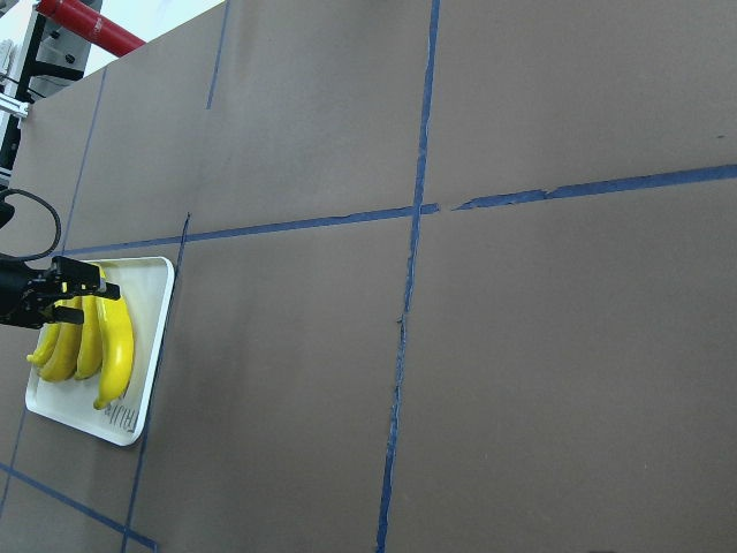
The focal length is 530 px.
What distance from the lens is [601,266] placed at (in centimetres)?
40.8

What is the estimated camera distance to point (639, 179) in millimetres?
406

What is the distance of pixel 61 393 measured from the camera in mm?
881

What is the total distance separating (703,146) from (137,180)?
81.7 cm

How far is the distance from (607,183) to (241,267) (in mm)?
438

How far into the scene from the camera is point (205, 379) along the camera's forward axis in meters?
0.666

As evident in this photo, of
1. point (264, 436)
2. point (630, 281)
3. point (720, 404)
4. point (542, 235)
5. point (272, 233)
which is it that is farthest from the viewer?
point (272, 233)

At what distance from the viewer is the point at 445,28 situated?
1.839ft

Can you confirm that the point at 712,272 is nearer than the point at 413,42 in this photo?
Yes

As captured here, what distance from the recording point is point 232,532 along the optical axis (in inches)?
22.69

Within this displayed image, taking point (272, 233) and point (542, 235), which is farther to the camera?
point (272, 233)

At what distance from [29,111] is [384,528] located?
138.0 cm

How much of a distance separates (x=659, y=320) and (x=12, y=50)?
2.310 m

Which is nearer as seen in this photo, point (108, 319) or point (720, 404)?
point (720, 404)

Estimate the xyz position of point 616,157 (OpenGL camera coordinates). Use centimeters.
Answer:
(19.5, 9.3, -42.0)

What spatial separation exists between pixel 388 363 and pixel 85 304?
0.554m

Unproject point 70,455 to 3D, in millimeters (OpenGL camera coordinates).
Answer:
(-461, -279, -818)

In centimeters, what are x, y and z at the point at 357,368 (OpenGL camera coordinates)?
(-1.2, -9.2, -52.6)

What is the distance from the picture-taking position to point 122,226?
891 mm

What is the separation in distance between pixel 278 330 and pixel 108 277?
0.426 meters

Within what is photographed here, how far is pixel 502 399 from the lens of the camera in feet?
1.410

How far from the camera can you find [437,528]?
0.438 meters

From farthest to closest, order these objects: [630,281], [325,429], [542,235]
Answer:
1. [325,429]
2. [542,235]
3. [630,281]
